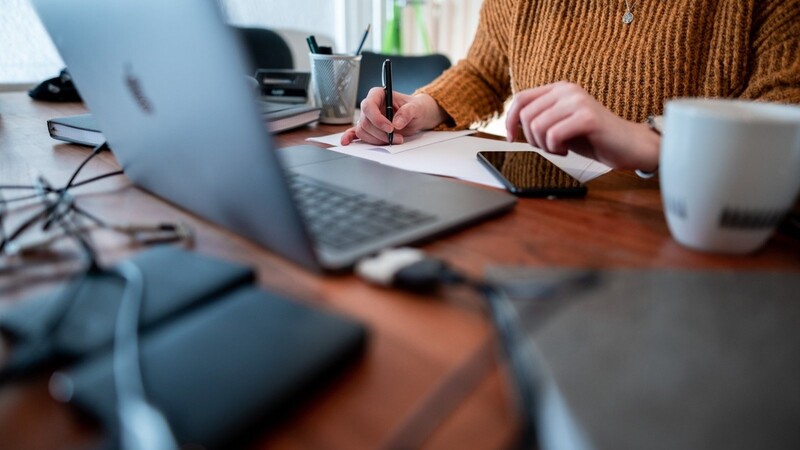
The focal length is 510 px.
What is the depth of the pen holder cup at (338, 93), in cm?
101.5
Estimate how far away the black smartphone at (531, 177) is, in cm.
62.2
